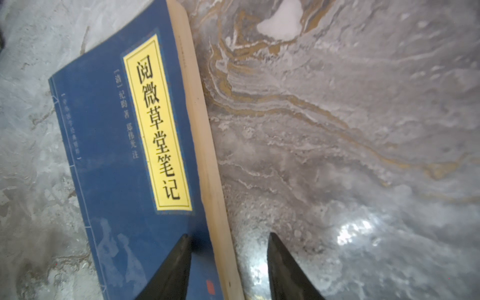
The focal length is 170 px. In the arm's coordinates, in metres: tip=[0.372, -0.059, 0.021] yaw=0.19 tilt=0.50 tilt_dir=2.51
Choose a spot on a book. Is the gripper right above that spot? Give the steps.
Book: pixel (127, 94)
Spot straight below the gripper: (232, 244)
Offset right in the picture ~ -0.070 m
Offset up in the picture ~ 0.081 m
Picture right, in the arm's axes = (cos(yaw), sin(yaw)) = (cos(0.19), sin(0.19)) = (0.982, 0.189)
Picture up, in the arm's axes = (-sin(yaw), cos(yaw)) = (-0.189, 0.982)
Move = offset right * picture right + offset up * picture up = -0.070 * (0.982, 0.189) + 0.081 * (-0.189, 0.982) = (-0.084, 0.066) m
Target = tip + move = (0.372, -0.059) + (-0.084, 0.066) = (0.288, 0.007) m
Distance to move = sqrt((-0.084)**2 + 0.066**2) = 0.107 m
Lined up (within 0.02 m)? 0.107 >= 0.02, so no
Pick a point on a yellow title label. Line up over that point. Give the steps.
Yellow title label: pixel (144, 65)
Spot straight below the gripper: (232, 244)
Offset right in the picture ~ -0.053 m
Offset up in the picture ~ 0.095 m
Picture right, in the arm's axes = (cos(yaw), sin(yaw)) = (cos(0.19), sin(0.19)) = (0.982, 0.189)
Picture up, in the arm's axes = (-sin(yaw), cos(yaw)) = (-0.189, 0.982)
Move = offset right * picture right + offset up * picture up = -0.053 * (0.982, 0.189) + 0.095 * (-0.189, 0.982) = (-0.070, 0.083) m
Target = tip + move = (0.372, -0.059) + (-0.070, 0.083) = (0.302, 0.024) m
Distance to move = sqrt((-0.070)**2 + 0.083**2) = 0.109 m
Already lined up (within 0.02 m)? 0.109 >= 0.02, so no
